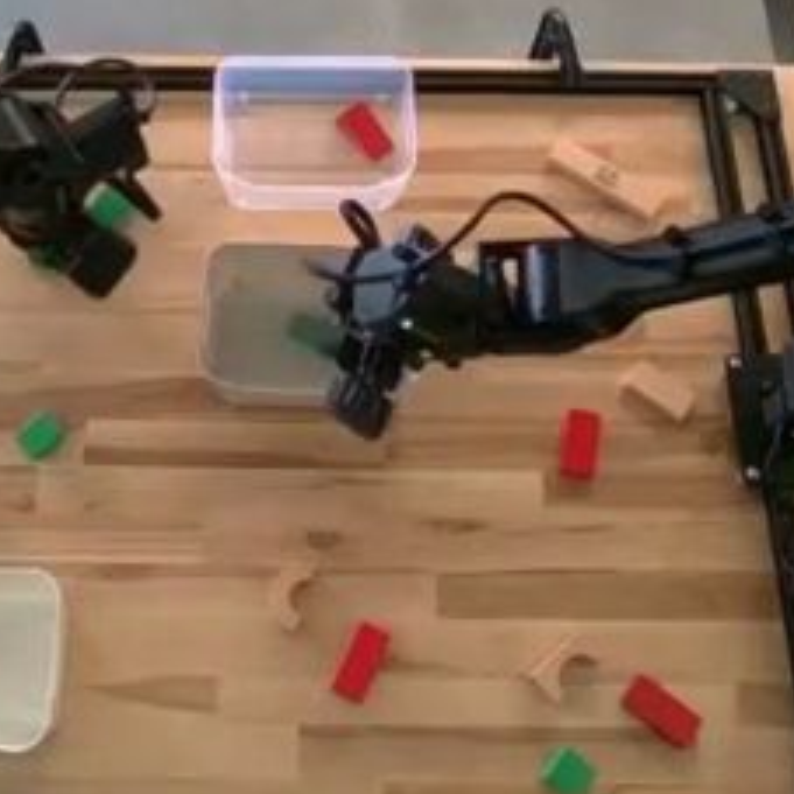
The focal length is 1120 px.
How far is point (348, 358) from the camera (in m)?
0.904
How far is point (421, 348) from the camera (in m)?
0.866
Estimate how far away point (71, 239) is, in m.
1.031
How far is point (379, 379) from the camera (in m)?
0.880
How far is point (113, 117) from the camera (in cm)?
93.0
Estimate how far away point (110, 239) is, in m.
1.029
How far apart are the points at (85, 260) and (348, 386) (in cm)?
29.4
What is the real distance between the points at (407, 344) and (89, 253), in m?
0.321
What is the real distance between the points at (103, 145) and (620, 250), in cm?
42.9
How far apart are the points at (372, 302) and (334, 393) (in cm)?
10.8
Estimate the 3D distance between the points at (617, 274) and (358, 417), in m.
0.232
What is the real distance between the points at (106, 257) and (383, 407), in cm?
30.5
